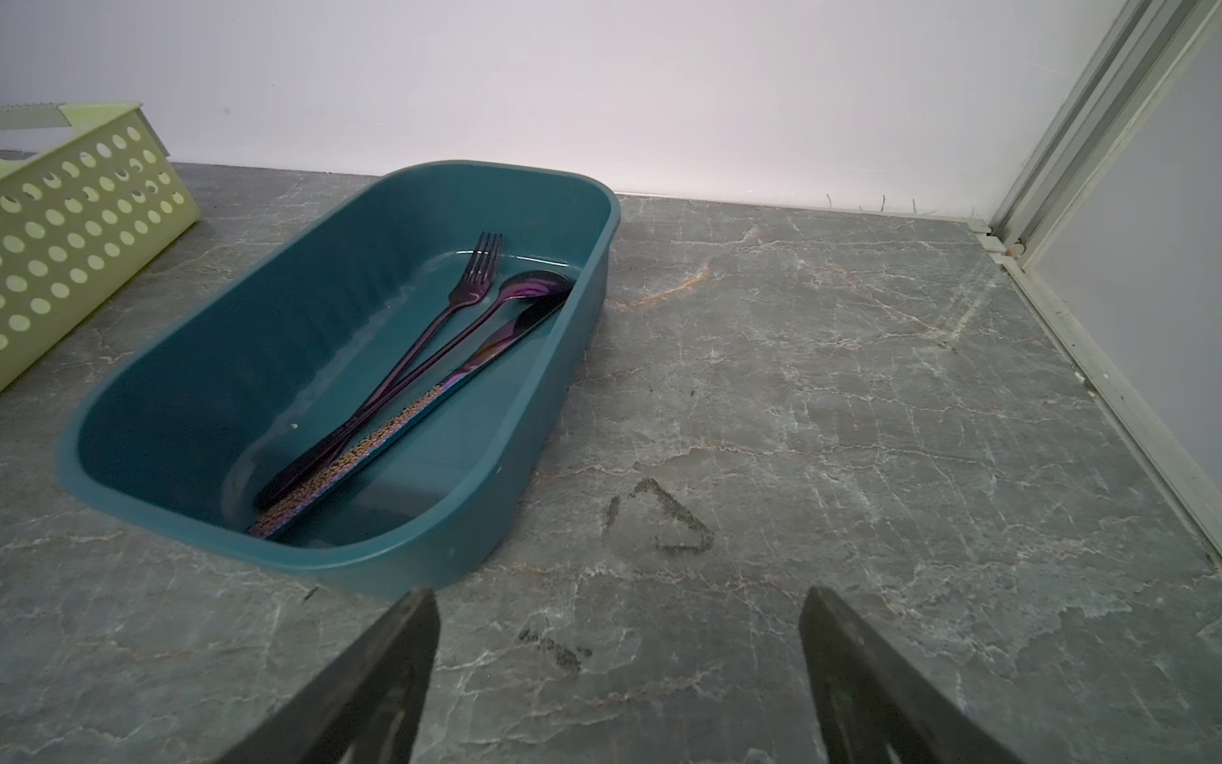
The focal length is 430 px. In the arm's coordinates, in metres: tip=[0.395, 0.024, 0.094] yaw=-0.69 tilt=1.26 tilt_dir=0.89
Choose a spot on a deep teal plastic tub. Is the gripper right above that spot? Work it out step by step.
Deep teal plastic tub: pixel (265, 370)
Going straight down, the gripper lands at: (620, 694)
Offset right in the picture: about -0.171 m
Offset up in the picture: about 0.117 m
Picture right, in the arm's axes = (cos(yaw), sin(yaw)) = (cos(-0.69), sin(-0.69)) = (0.771, -0.637)
Picture up, in the arm's axes = (-sin(yaw), cos(yaw)) = (0.637, 0.771)
Move = offset right * picture right + offset up * picture up = -0.171 * (0.771, -0.637) + 0.117 * (0.637, 0.771) = (-0.057, 0.199) m
New position = tip + move = (0.395, 0.024) + (-0.057, 0.199) = (0.338, 0.223) m
Distance to move = sqrt((-0.057)^2 + 0.199^2) = 0.207 m
Lined up (within 0.02 m)? 0.207 >= 0.02, so no
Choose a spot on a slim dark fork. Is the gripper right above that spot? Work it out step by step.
Slim dark fork: pixel (473, 288)
Going straight down, the gripper lands at: (620, 694)
Offset right in the picture: about -0.098 m
Offset up in the picture: about 0.216 m
Picture right, in the arm's axes = (cos(yaw), sin(yaw)) = (cos(-0.69), sin(-0.69)) = (0.771, -0.637)
Picture up, in the arm's axes = (-sin(yaw), cos(yaw)) = (0.637, 0.771)
Move = offset right * picture right + offset up * picture up = -0.098 * (0.771, -0.637) + 0.216 * (0.637, 0.771) = (0.062, 0.229) m
New position = tip + move = (0.395, 0.024) + (0.062, 0.229) = (0.457, 0.253) m
Distance to move = sqrt(0.062^2 + 0.229^2) = 0.237 m
Lined up (within 0.02 m)? 0.237 >= 0.02, so no
